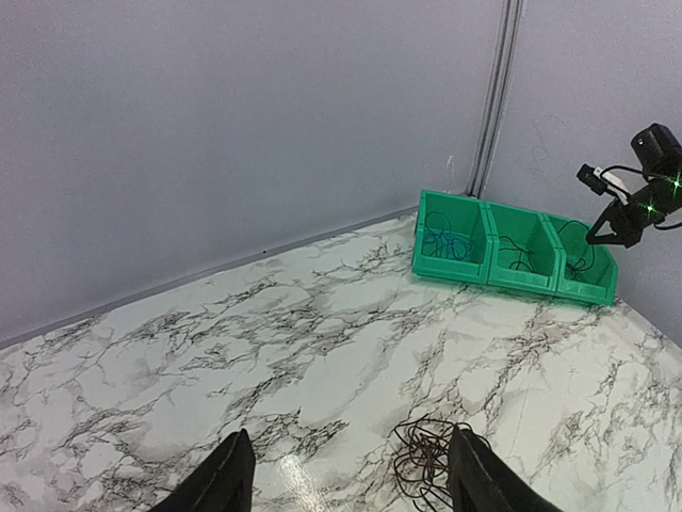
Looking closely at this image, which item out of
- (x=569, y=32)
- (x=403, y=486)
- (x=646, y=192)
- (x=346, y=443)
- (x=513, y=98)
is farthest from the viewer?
(x=513, y=98)

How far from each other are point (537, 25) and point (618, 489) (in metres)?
0.81

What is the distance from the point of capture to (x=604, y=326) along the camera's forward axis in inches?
19.47

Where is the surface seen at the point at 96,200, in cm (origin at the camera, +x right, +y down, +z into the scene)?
(-34.6, -8.7, 40.8)

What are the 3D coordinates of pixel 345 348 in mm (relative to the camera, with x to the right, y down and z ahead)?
(-3, 110, 457)

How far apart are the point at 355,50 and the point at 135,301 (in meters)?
0.52

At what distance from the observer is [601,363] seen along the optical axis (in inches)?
17.11

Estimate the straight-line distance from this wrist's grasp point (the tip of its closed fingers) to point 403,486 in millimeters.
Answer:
287

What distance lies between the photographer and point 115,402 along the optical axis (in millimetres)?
358

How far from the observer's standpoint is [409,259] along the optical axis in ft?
2.00

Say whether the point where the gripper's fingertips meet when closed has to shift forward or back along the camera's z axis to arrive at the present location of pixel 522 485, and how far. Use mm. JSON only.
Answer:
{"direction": "back", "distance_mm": 33}

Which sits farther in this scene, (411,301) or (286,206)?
(286,206)

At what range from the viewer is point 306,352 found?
1.471 feet

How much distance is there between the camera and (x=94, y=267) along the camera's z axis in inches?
17.86

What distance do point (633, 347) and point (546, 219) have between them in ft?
0.93

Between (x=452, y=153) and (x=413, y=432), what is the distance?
23.73 inches

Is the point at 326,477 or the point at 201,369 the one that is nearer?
the point at 326,477

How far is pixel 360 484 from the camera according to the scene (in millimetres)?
316

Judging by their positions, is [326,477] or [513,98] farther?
[513,98]

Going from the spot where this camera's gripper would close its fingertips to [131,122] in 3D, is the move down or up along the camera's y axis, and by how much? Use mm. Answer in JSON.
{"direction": "up", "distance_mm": 235}

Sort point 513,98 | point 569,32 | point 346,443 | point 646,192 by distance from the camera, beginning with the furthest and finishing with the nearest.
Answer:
1. point 513,98
2. point 569,32
3. point 646,192
4. point 346,443

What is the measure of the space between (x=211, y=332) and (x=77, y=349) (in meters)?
0.21

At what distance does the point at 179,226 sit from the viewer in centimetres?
50.8

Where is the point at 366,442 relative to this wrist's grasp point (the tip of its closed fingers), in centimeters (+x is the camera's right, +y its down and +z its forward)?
(1.9, 13.9, 26.2)

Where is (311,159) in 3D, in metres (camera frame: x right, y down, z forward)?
(-0.059, -0.171, 0.575)

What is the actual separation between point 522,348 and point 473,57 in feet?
1.87

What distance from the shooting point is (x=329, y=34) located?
462 mm
